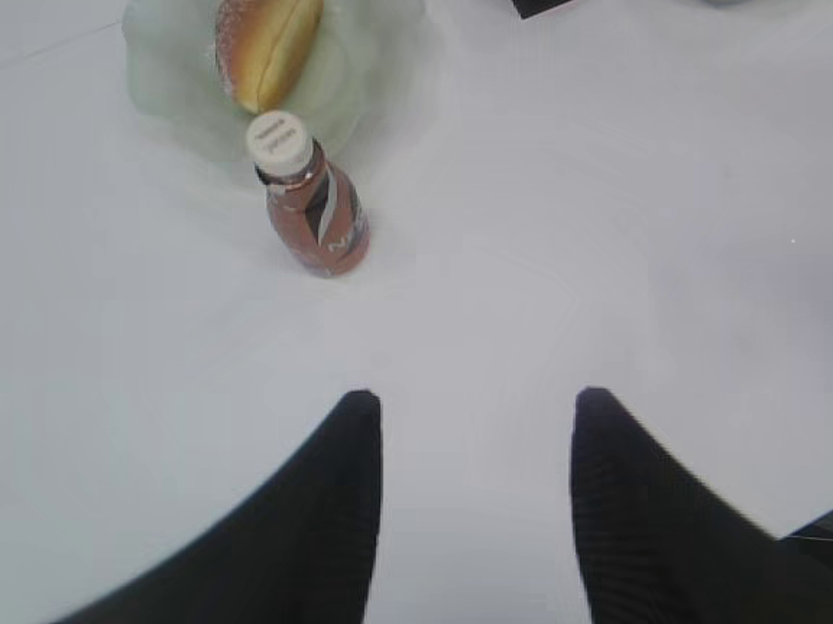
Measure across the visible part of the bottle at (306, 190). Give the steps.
True size ≈ 5.0 cm
Edges: (270, 216), (339, 169)
Size in the image = √((339 - 270)² + (216 - 169)²) = 83 px
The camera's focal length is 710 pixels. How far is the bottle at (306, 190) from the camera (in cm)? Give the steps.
Distance from the camera = focal length · true size / size in the image = 710 · 5.0 / 83 = 42.8 cm
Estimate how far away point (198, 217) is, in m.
0.527
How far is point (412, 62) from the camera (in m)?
0.569
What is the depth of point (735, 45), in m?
0.571
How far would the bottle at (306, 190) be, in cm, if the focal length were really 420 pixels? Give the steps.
Distance from the camera = focal length · true size / size in the image = 420 · 5.0 / 83 = 25.3 cm
